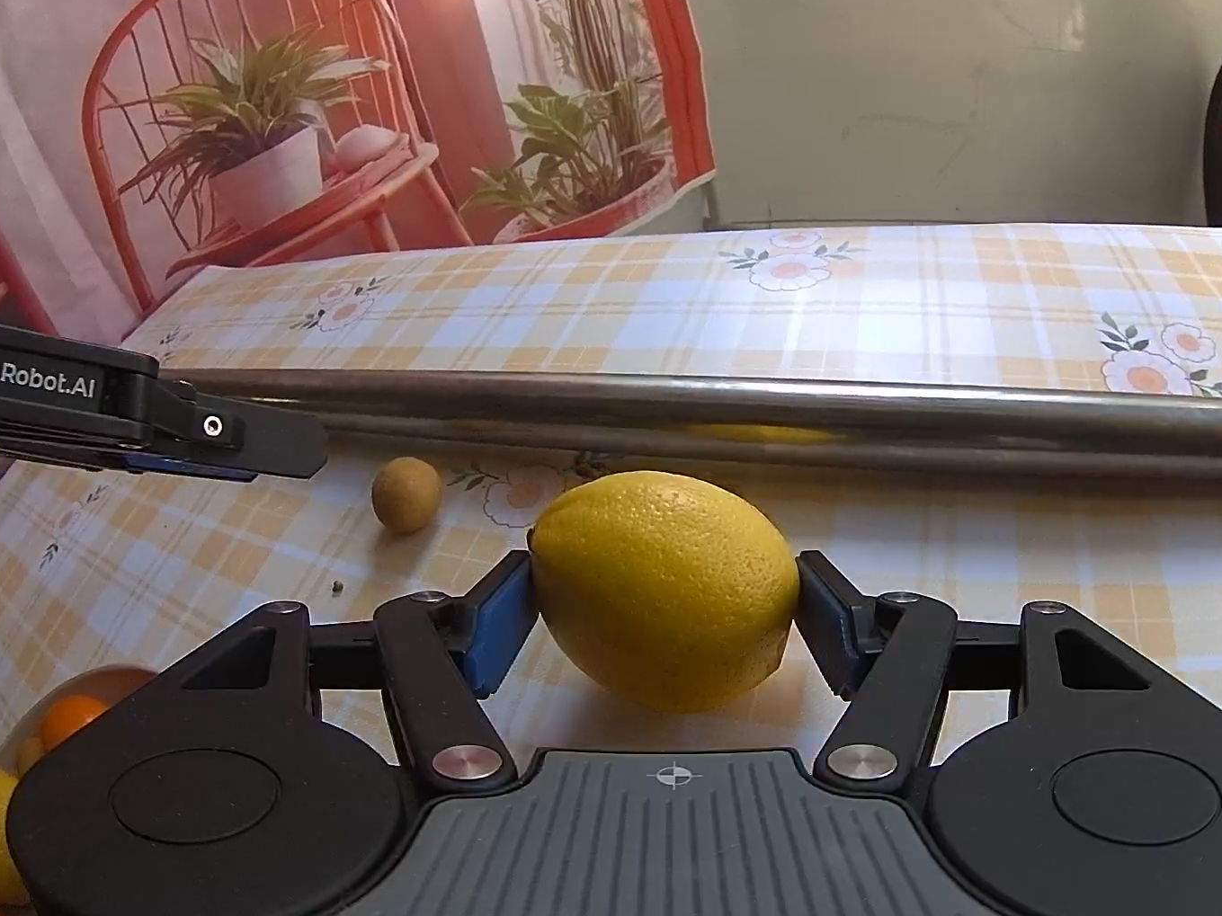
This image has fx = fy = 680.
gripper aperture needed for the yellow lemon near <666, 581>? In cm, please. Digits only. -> 4.9
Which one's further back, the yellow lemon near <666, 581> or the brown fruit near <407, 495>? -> brown fruit
